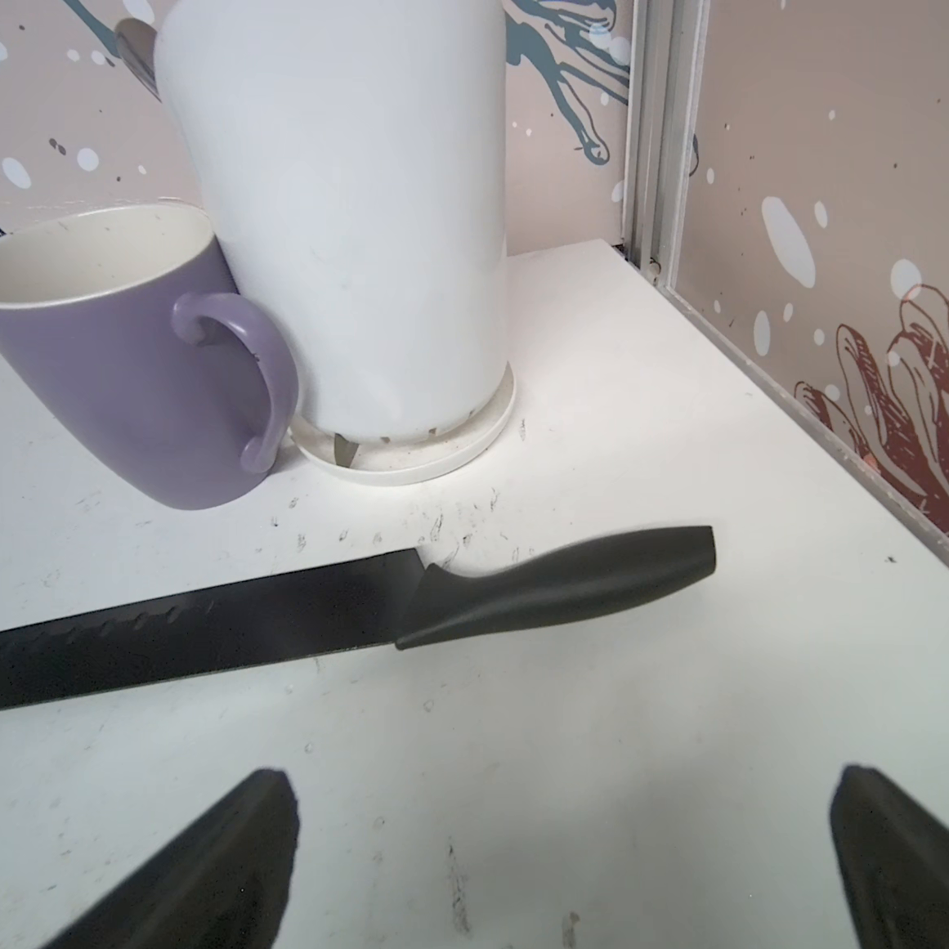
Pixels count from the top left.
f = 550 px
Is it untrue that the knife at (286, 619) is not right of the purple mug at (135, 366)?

Yes.

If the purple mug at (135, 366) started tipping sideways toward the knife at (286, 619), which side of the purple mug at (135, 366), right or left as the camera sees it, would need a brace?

Right.

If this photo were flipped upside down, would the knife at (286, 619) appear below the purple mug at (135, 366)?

No.

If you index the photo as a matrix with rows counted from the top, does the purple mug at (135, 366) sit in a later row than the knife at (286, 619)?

No.

